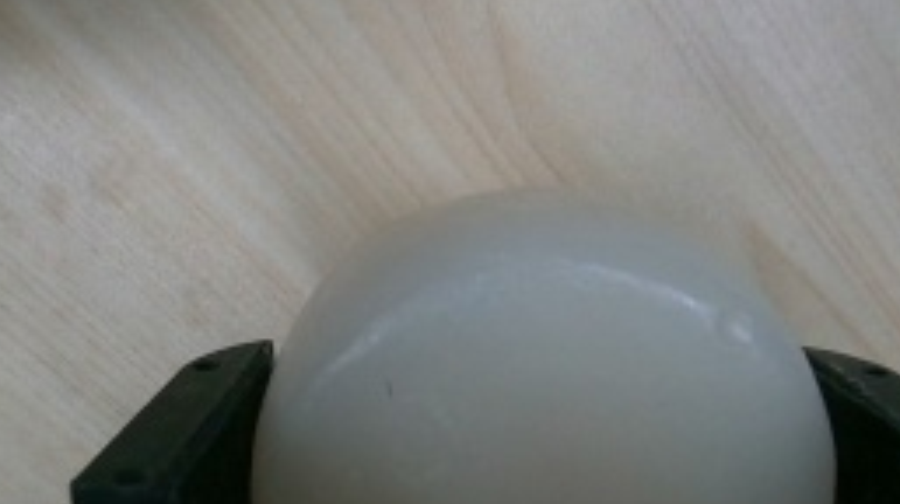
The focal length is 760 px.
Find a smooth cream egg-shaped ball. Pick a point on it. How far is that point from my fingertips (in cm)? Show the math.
Where the fingertips would meet: pixel (520, 404), depth: about 11.2 cm
Smooth cream egg-shaped ball: pixel (541, 481), depth: about 7.8 cm
Ahead = object depth - fingertip depth = 7.8 - 11.2 = -3.4 cm
Right of the fingertips: about -0.1 cm
Down from the fingertips: about 0.5 cm
Total distance = sqrt(ahead^2 + right^2 + down^2) = sqrt((-3.4)^2 + (-0.1)^2 + 0.5^2) = 3.4 cm
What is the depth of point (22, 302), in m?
0.137
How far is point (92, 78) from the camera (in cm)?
12.5
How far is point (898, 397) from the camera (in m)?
0.084
